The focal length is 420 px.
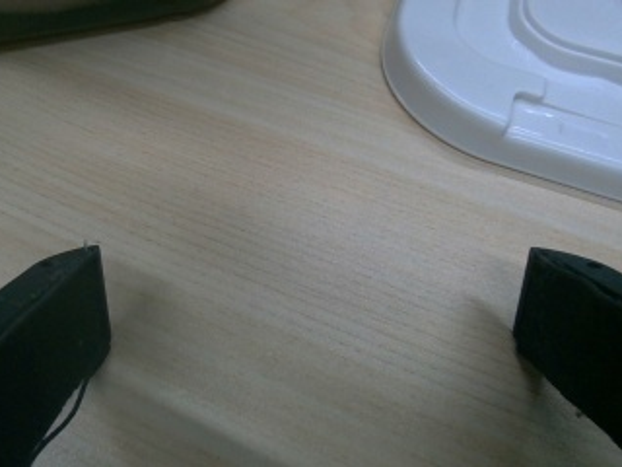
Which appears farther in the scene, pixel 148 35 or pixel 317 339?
pixel 148 35

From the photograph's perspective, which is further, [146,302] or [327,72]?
[327,72]

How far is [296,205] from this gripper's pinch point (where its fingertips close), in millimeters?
14

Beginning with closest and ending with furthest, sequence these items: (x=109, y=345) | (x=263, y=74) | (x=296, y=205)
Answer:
1. (x=109, y=345)
2. (x=296, y=205)
3. (x=263, y=74)

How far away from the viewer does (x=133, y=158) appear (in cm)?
11.7

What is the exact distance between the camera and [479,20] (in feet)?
0.447

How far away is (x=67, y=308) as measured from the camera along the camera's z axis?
0.215 ft

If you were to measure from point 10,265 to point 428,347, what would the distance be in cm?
10.4

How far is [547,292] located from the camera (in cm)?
7.5

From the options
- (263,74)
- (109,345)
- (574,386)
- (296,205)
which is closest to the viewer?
(574,386)

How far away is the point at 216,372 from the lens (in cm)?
9.3

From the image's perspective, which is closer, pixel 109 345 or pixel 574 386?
pixel 574 386

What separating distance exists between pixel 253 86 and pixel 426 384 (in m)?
0.098

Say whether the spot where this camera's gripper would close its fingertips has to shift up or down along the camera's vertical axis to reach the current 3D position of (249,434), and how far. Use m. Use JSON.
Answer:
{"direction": "down", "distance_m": 0.036}

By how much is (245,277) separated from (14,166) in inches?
2.95

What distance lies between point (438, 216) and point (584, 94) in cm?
5.8

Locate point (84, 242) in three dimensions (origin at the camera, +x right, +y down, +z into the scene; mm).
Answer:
(-58, 2, 104)

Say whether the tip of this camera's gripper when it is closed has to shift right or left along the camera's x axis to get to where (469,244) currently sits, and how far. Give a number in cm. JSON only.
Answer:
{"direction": "right", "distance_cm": 4.2}

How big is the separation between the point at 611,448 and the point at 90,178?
139 millimetres

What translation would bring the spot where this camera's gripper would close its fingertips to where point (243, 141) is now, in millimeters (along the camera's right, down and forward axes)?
(-18, -33, 10)

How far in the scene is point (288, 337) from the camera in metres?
0.098

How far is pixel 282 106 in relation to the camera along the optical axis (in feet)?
0.424

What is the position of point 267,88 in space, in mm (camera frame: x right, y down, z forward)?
(-14, -46, 132)

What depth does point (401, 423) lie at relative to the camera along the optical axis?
0.092 m

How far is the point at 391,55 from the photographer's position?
13.3cm

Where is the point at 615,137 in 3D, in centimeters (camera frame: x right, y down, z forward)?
(8.1, -2.6, 12.0)

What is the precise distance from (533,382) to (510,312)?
1.6 cm
